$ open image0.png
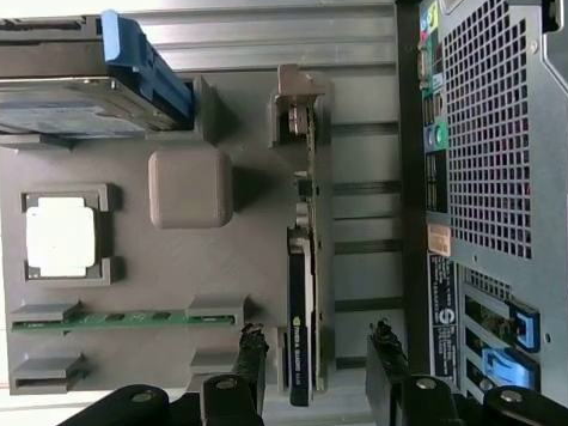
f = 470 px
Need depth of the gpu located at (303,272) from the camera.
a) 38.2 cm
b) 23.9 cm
b
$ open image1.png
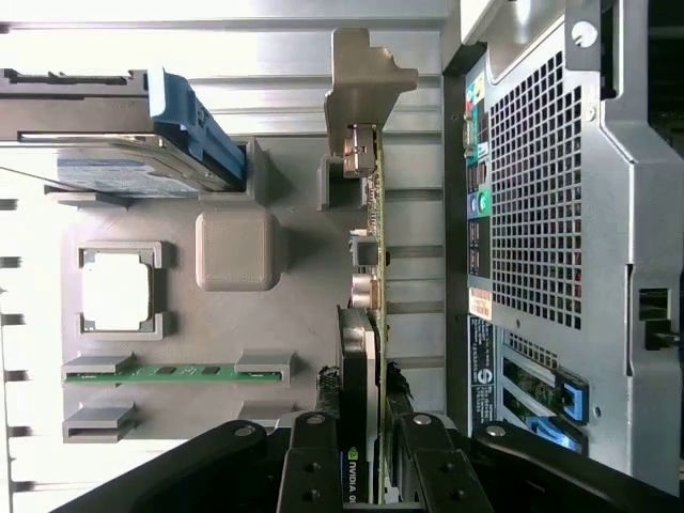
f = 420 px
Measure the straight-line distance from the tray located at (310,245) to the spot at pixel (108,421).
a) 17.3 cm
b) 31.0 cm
a
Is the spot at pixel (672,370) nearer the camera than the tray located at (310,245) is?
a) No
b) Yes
b
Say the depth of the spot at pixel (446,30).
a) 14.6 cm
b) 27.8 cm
b
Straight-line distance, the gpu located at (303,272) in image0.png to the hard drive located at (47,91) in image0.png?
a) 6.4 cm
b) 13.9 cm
b
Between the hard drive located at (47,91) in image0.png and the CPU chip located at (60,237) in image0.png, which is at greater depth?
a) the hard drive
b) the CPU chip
b
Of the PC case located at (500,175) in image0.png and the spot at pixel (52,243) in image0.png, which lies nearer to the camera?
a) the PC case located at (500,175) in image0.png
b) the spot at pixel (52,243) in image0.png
a
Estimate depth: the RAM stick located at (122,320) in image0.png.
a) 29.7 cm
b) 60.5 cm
a
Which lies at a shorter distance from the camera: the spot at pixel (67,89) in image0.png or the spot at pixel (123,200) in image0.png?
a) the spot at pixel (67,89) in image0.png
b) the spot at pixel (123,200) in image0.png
a
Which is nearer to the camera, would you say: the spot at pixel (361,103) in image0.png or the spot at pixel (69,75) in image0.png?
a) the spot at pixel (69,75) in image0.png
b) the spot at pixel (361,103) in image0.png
a
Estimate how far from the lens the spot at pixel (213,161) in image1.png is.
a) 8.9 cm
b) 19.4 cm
b
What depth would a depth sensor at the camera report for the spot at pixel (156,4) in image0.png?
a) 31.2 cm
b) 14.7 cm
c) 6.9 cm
a
